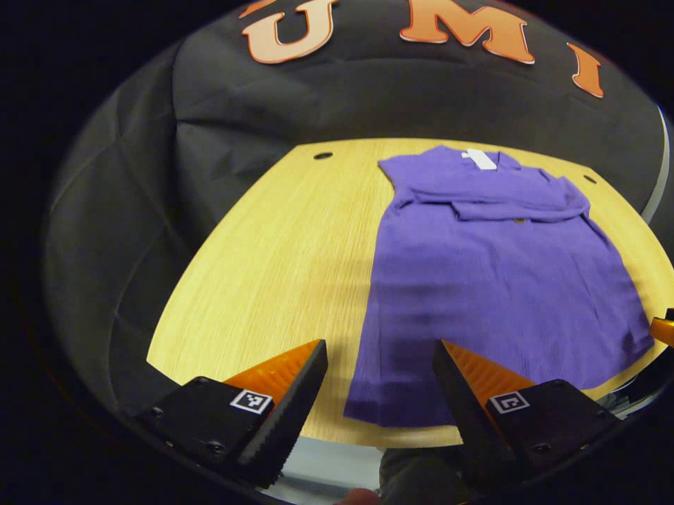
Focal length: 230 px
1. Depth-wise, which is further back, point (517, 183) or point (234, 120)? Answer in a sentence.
Point (234, 120) is deeper.
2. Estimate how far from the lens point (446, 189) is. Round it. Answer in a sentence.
The depth is 13 inches.
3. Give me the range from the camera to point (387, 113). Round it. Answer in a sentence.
Its depth is about 21 inches.
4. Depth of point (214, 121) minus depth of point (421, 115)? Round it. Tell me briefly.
Roughly 3 inches.
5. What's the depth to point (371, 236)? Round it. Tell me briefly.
About 12 inches from the camera.
